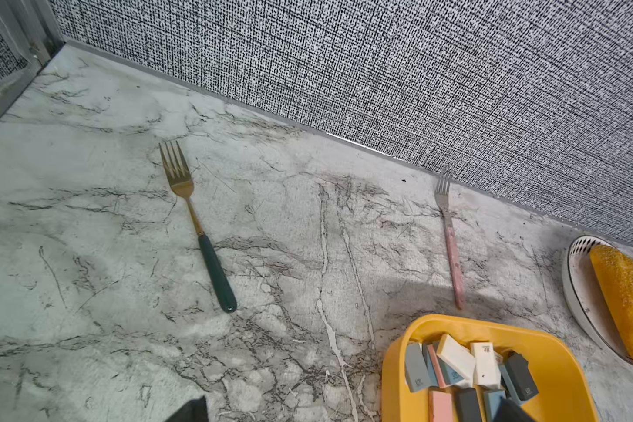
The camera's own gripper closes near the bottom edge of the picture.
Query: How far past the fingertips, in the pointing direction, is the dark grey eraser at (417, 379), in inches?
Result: around 6.0 in
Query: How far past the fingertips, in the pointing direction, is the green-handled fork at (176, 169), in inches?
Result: around 10.4 in
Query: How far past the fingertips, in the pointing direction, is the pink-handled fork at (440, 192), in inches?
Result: around 15.2 in
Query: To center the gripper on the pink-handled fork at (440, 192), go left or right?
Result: right
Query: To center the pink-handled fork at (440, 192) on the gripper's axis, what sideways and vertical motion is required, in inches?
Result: right 6.1 in, then down 1.9 in
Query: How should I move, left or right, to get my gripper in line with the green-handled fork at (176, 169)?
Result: left
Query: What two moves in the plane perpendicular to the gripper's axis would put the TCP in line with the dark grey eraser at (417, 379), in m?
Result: right 0.077 m, then down 0.167 m
